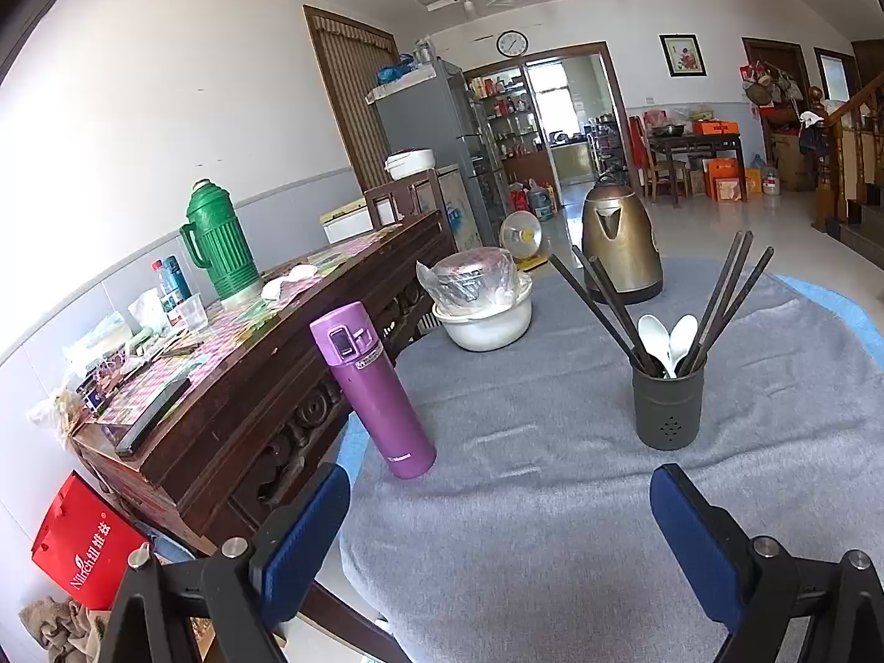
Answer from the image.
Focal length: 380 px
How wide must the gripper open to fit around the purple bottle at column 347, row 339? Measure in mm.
Around 59 millimetres across.

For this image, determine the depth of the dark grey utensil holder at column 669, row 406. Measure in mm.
Depth: 338 millimetres.

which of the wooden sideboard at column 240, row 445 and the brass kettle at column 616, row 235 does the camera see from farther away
The brass kettle is more distant.

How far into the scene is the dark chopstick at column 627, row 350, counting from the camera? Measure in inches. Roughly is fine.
14 inches from the camera.

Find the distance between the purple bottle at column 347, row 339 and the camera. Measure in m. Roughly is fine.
It's 0.35 metres away.

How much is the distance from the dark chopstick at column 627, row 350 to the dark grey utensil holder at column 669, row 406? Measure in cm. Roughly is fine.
Just about 7 centimetres.

